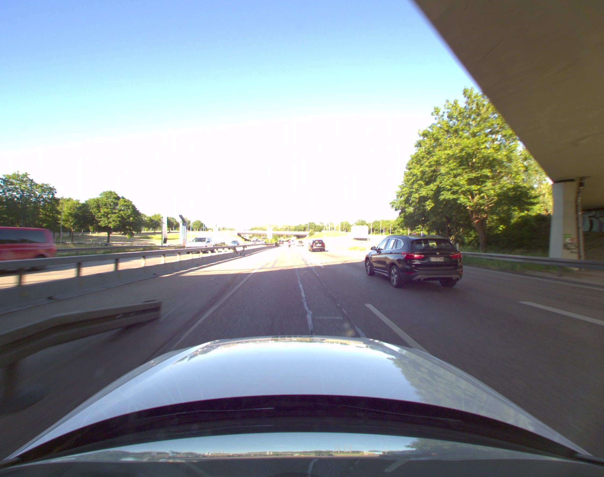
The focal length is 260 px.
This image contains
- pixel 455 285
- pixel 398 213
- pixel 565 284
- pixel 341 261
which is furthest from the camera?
pixel 398 213

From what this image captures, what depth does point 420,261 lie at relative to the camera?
6.79 m

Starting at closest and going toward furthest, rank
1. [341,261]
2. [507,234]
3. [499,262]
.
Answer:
[499,262], [341,261], [507,234]

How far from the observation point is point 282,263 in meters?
16.5

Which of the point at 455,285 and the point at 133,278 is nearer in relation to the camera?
the point at 455,285

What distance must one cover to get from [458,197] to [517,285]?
14105 mm

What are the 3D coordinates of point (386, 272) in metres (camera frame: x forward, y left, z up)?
(8.84, -2.77, -1.10)

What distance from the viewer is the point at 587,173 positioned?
13668 millimetres

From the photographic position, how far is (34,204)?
51.3 m

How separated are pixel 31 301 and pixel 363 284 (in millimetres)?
8343

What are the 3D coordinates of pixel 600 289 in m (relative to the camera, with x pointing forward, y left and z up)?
(8.28, -8.87, -1.49)

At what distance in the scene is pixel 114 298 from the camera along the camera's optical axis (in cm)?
590

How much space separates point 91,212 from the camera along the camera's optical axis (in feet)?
193

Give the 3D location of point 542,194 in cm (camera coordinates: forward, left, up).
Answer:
(1952, -1707, 311)

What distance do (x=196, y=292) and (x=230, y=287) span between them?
4.28 ft

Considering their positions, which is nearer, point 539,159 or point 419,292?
point 419,292

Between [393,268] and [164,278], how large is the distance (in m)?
7.77

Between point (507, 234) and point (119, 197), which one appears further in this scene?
point (119, 197)

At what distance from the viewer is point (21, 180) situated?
157 ft

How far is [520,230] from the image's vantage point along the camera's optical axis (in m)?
28.0

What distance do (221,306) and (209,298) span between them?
2.95 ft

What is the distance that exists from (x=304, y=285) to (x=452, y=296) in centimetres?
412

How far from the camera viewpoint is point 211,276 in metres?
10.2
